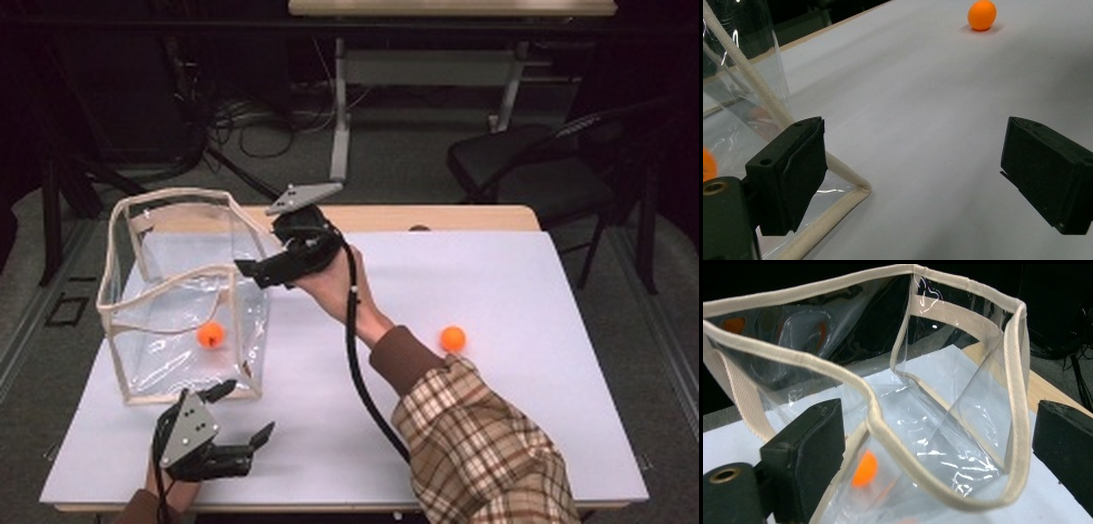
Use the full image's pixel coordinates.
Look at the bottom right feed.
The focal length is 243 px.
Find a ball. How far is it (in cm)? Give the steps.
Position in the image: (865, 468)
Edge pixels: (858, 487), (874, 456)
Size in pixels = sqrt((874 - 858)^2 + (487 - 456)^2) = 35 px
Actual size: about 4.2 cm
Depth = focal length * actual size / size in pixels = 243 * 4.2 / 35 = 29.2 cm
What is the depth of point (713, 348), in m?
0.195
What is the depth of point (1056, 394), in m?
0.424
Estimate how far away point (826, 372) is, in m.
0.168
